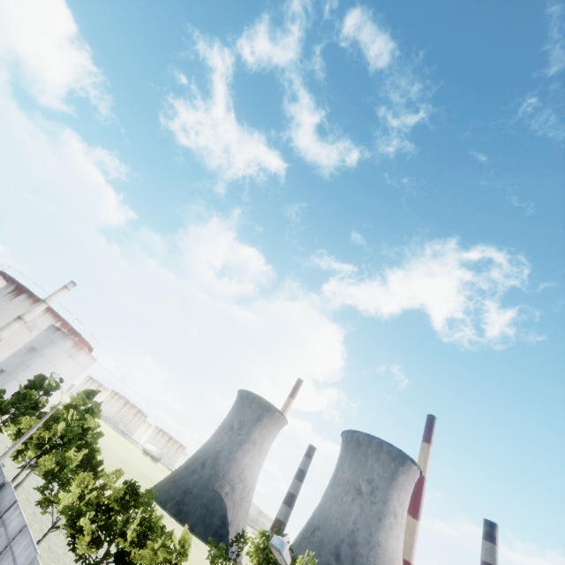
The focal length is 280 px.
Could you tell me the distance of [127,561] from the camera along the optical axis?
1862cm

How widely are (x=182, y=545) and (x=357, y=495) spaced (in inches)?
2942

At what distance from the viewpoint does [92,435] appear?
34.3 meters

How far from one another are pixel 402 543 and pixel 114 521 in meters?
84.3

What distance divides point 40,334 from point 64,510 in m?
57.7

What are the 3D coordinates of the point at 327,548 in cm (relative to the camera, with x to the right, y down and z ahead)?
(1072, 6277, 6662)

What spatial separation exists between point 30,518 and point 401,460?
271ft

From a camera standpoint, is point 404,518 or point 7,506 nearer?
point 7,506

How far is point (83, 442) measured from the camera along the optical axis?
3130 cm

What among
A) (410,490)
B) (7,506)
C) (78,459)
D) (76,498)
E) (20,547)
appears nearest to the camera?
(20,547)

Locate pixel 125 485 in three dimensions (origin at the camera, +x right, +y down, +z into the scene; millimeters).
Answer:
(-11570, 15025, 20859)

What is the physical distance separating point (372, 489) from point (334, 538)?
14.9 m

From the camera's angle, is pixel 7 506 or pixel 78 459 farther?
pixel 78 459

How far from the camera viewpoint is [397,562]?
222 feet

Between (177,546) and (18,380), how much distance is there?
60310 mm

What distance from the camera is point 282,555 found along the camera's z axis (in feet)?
25.8

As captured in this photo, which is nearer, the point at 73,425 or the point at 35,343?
the point at 73,425

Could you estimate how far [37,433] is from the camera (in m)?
24.5

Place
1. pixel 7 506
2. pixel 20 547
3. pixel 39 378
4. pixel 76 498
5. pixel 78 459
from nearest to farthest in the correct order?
pixel 20 547 → pixel 7 506 → pixel 76 498 → pixel 78 459 → pixel 39 378

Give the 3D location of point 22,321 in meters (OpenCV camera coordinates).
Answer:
(-51.65, 7.80, 56.12)

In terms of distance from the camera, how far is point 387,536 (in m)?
69.3

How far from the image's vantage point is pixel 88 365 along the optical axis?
66.2 m

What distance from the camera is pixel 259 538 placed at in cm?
1457
